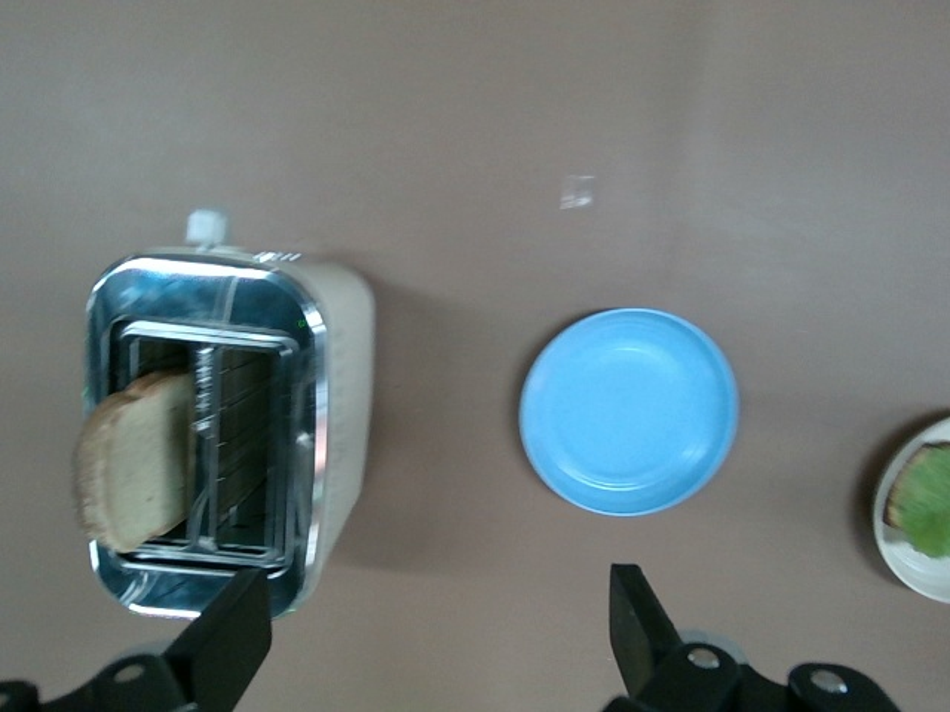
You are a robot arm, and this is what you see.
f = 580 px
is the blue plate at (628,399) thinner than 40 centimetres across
yep
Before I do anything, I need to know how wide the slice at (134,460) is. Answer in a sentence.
The width of the slice at (134,460) is 7.6 centimetres.
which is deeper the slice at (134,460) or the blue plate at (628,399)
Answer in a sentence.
From the camera's viewpoint, the farther of the slice at (134,460) and the blue plate at (628,399) is the blue plate.
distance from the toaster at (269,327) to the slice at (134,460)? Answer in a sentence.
The segment joining the toaster at (269,327) and the slice at (134,460) has a length of 11.2 centimetres.
